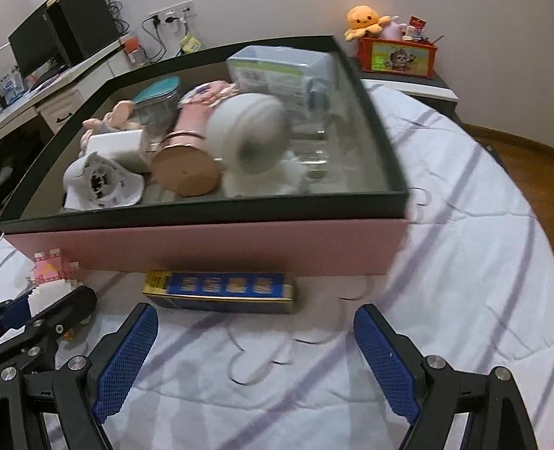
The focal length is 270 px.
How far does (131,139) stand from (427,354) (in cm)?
22.8

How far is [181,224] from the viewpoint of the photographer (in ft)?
0.372

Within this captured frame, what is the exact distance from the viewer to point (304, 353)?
0.387ft

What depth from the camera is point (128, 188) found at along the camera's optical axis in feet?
0.611

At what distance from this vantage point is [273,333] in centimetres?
12.6

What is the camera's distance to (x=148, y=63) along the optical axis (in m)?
1.105

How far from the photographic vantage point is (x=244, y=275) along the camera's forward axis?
12.8cm

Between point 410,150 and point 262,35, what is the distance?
1.227 meters

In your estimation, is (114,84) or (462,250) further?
(114,84)

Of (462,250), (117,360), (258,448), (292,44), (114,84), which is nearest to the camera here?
(117,360)

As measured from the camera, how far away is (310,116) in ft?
0.679

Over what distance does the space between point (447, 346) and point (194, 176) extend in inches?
6.97

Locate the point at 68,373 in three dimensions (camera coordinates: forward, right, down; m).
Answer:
(0.054, -0.062, 0.045)

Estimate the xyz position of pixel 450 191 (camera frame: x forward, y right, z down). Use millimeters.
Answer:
(162, 122, -24)

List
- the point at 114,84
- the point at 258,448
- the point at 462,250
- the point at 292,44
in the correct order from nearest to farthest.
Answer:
1. the point at 258,448
2. the point at 462,250
3. the point at 292,44
4. the point at 114,84

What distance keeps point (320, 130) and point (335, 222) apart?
13.1cm

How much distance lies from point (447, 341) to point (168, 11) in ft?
4.950

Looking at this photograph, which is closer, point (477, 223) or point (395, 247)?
point (395, 247)

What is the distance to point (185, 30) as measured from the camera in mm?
1019

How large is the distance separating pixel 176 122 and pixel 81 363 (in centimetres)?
16.0

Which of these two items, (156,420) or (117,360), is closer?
(117,360)

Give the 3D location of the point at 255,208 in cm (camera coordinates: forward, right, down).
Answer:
(10.5, -0.8, -0.6)

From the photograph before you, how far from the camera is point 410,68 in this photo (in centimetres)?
91.2
